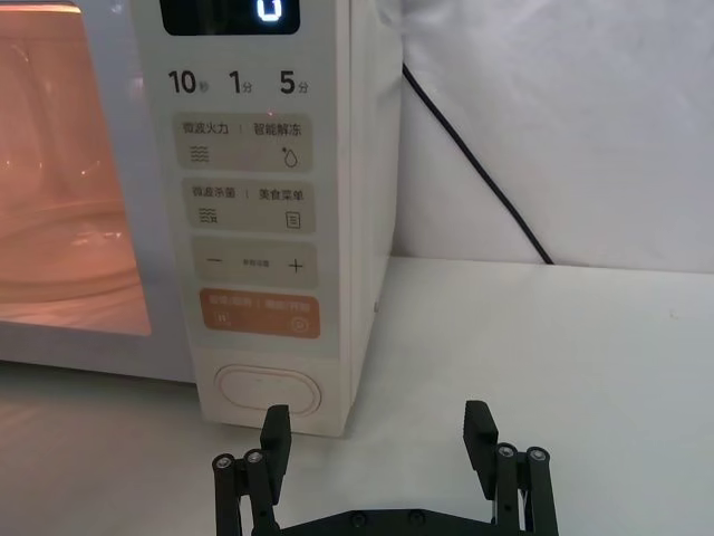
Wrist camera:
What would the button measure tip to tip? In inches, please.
approx. 2 in
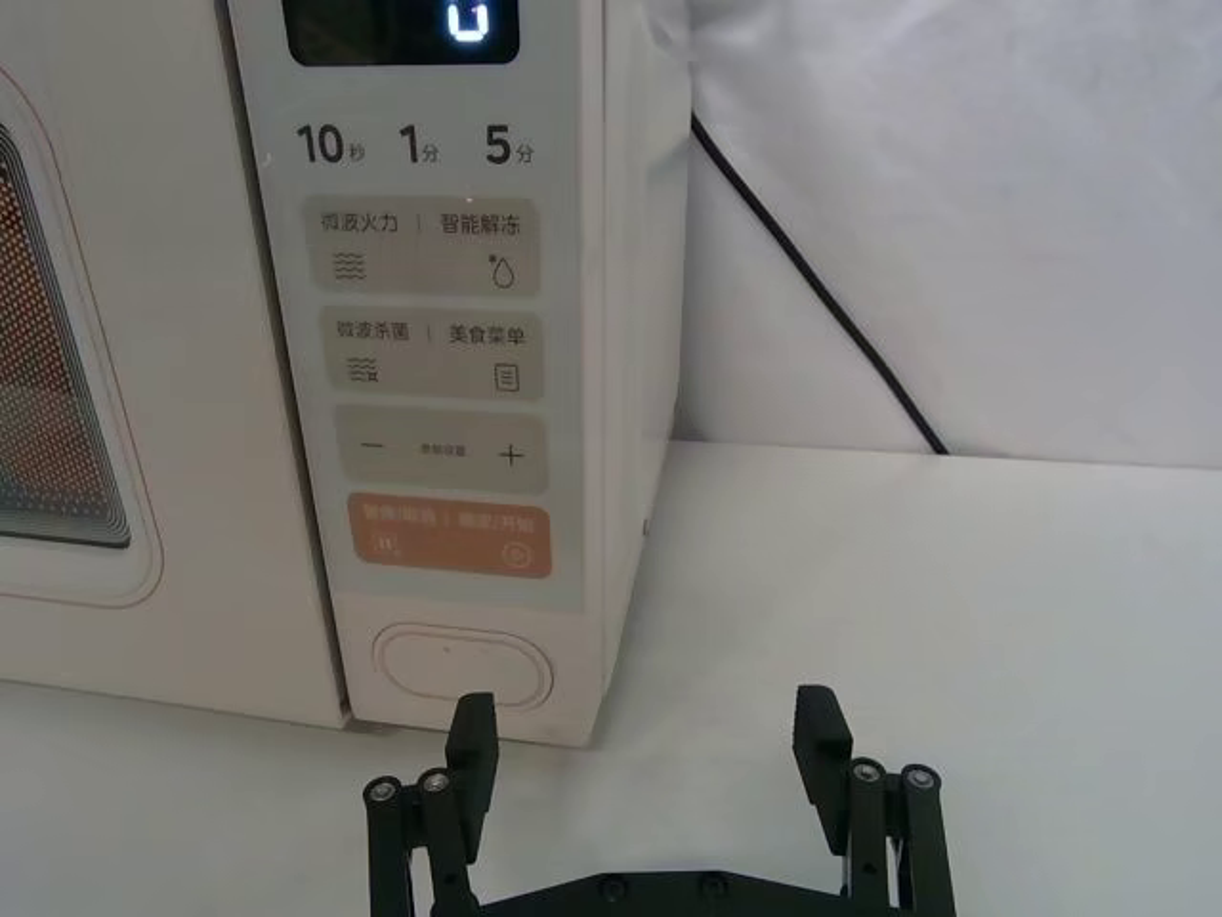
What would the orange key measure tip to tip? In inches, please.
approx. 2 in
